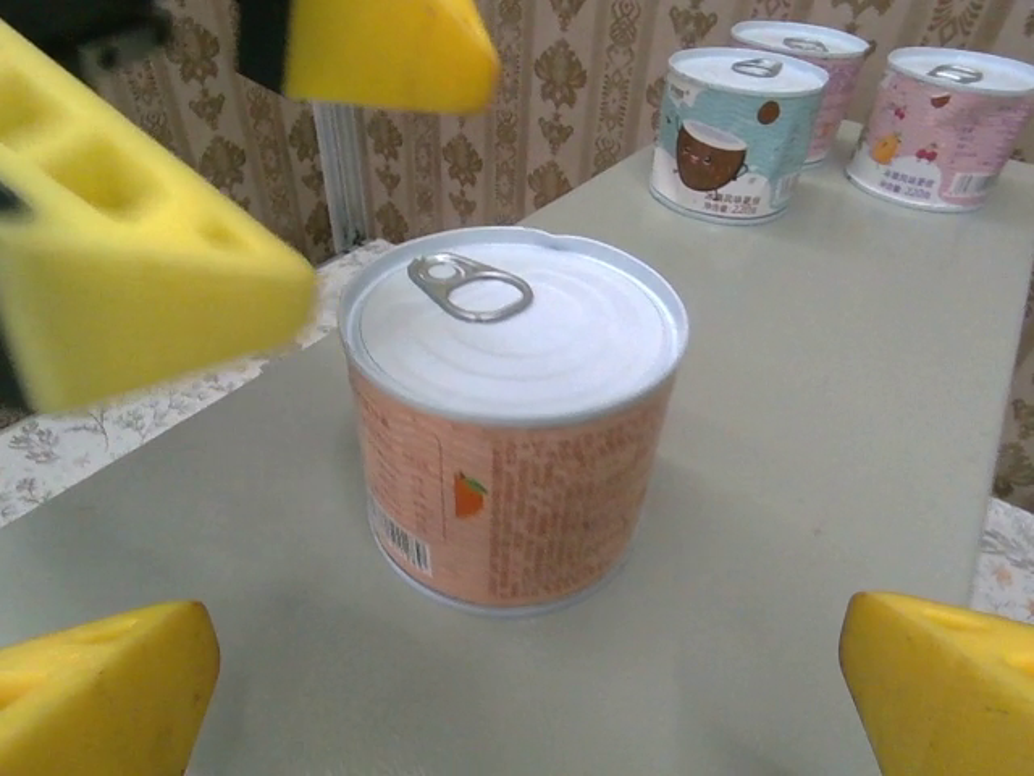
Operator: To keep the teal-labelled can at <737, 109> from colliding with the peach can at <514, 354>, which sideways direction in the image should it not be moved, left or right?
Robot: left
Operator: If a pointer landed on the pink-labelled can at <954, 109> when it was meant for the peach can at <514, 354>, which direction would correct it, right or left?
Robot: left
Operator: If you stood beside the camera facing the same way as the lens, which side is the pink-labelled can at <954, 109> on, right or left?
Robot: right
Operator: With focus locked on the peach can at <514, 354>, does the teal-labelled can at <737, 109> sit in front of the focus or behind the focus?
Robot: behind the focus
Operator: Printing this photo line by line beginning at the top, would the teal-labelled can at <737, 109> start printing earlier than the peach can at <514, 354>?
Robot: yes
